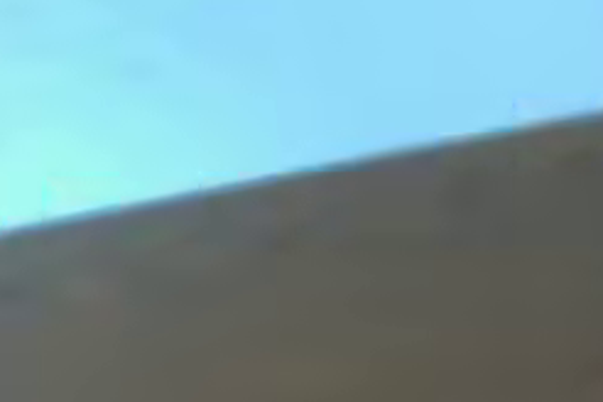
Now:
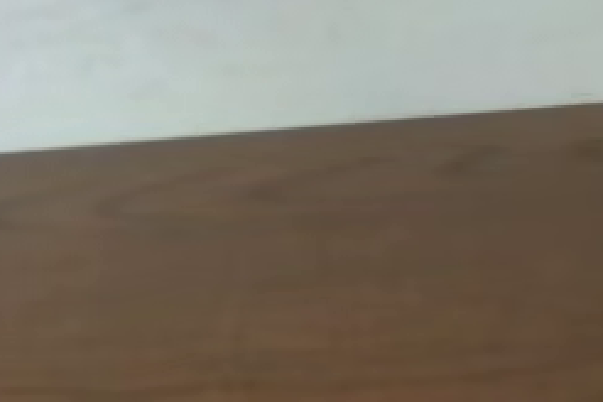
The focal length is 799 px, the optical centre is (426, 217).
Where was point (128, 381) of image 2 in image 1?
out of view
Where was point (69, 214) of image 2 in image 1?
[90, 279]
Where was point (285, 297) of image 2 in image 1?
[305, 341]
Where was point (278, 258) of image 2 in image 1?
[294, 302]
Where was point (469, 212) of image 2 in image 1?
[475, 236]
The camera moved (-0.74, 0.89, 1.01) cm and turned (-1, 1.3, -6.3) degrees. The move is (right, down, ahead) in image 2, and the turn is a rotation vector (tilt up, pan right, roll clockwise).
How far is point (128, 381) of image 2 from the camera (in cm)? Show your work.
Match in image 1: out of view, so can't triangulate
Depth ≈ 37.8 cm
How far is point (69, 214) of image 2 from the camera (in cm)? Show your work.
Match in image 1: (90, 279)
Lens distortion: small
With the camera's turn undone = (90, 279) rotated by (1, -1.3, 6.3) degrees = (65, 227)
Shift in y = 227 − 214 = 13 px
Pixels from centre = 227 − 217 = 10 px
Depth = (focal length × move down − pixels from centre × move ahead) ÷ shift = (799 × 0.89 − 10 × 1.01) ÷ 13 = (711.11 − 10.1) ÷ 13 = 701.01 ÷ 13 = 53.9 cm
